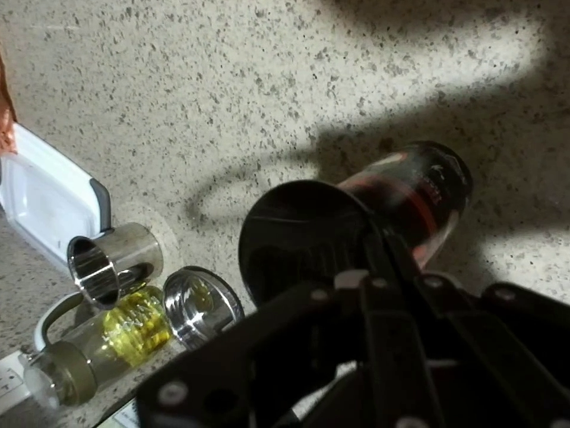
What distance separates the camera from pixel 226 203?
0.521 meters

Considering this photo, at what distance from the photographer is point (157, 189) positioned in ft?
1.906

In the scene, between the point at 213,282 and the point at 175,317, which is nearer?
the point at 213,282

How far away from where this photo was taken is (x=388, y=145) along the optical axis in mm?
392

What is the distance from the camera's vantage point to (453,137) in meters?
0.357

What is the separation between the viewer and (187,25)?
46.8cm

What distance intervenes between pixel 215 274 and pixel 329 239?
1.357 ft

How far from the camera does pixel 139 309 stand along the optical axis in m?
0.613

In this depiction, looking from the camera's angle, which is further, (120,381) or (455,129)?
(120,381)

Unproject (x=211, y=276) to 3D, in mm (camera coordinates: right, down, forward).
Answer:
(-95, 81, 566)

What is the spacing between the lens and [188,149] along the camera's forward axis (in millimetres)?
527

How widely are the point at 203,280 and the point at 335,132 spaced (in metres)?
0.268

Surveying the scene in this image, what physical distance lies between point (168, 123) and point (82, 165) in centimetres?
20.8

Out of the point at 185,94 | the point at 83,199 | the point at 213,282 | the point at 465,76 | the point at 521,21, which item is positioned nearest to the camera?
the point at 521,21

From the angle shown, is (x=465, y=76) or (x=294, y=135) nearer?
(x=465, y=76)

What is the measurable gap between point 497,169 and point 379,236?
0.749 feet

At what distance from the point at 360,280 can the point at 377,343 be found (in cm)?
5.0

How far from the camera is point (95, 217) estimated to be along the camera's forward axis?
2.136ft

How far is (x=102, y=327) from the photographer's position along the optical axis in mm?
575

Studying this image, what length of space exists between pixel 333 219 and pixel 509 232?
9.28 inches

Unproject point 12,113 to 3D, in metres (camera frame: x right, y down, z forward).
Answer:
(-0.434, -0.159, 0.711)

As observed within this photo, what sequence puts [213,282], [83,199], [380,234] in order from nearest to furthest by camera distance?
[380,234], [213,282], [83,199]

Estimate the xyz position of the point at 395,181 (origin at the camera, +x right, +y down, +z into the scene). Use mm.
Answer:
(60, -18, 234)
